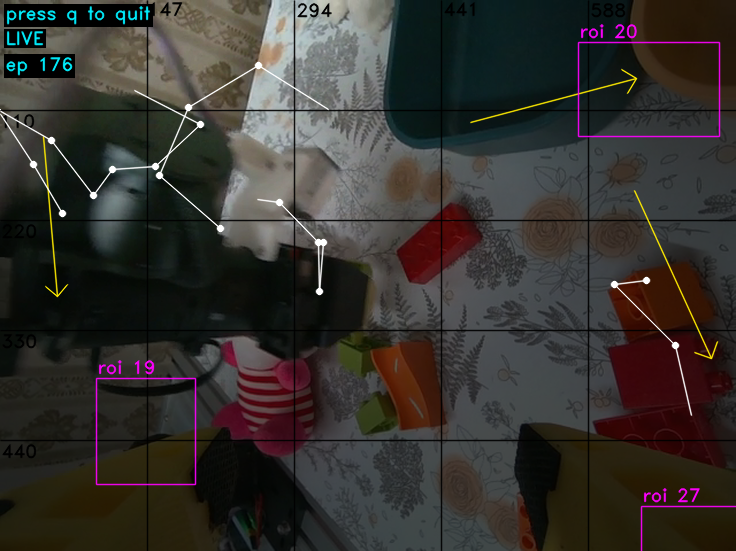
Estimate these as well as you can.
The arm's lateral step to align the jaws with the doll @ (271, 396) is 0.093 m left.
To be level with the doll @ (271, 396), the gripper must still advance 0.263 m.
